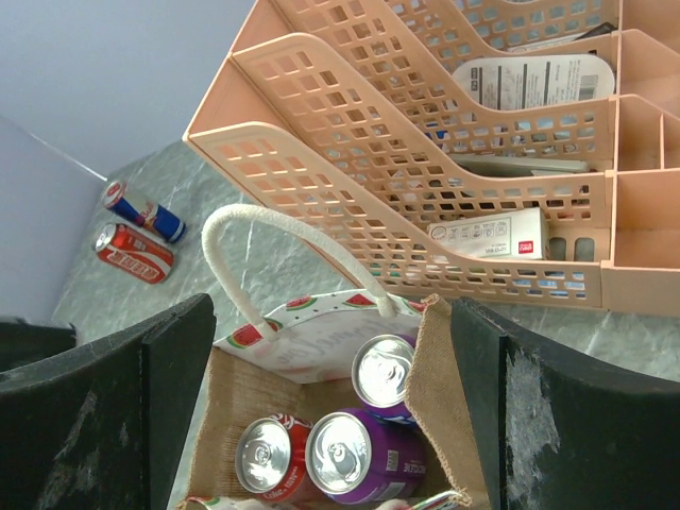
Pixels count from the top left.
Depth reading at pixel 136,383?
A) 9 cm B) 14 cm
A
Depth reading at pixel 238,36?
A) 33 cm B) 46 cm
A
Depth reading at pixel 97,379?
A) 8 cm B) 2 cm C) 4 cm
A
Depth reading at pixel 43,279?
A) 474 cm B) 268 cm C) 86 cm D) 152 cm
C
Depth reading at pixel 584,296?
A) 35 cm B) 61 cm C) 20 cm
A
